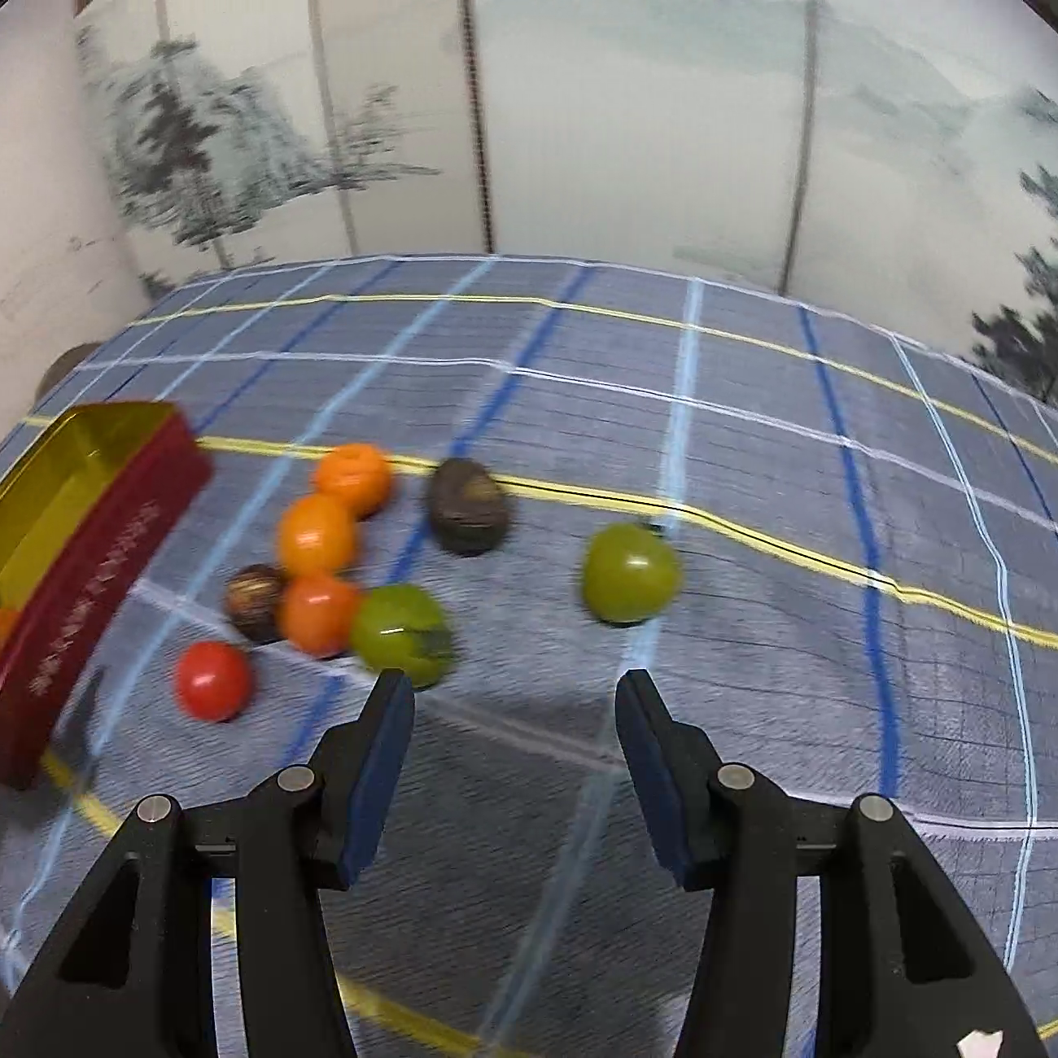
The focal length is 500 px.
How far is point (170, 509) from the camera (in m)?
0.232
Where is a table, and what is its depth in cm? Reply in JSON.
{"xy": [842, 530], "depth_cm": 20.4}
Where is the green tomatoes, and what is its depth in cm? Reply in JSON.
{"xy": [403, 636], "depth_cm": 15.3}
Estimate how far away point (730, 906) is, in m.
0.047
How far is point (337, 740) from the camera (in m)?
0.086
